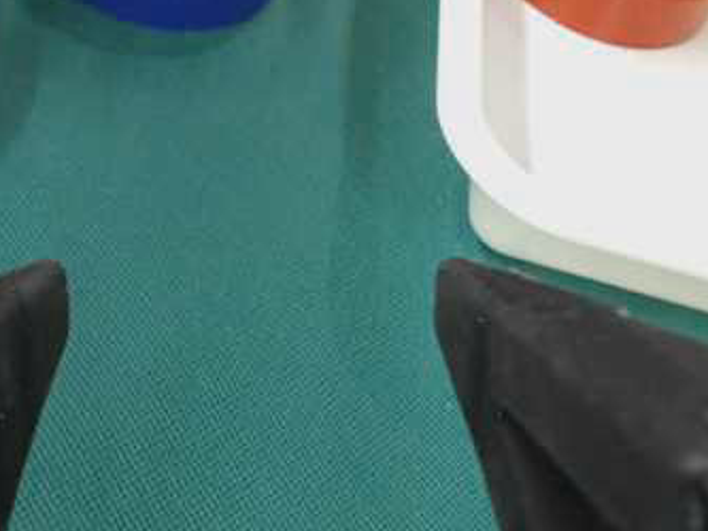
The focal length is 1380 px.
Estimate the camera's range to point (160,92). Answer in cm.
33.7 cm
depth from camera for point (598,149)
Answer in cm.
36.1 cm
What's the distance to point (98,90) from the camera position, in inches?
13.1 in
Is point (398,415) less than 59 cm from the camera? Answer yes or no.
Yes
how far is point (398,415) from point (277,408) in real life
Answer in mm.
26 mm
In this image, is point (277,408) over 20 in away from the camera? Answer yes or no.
No
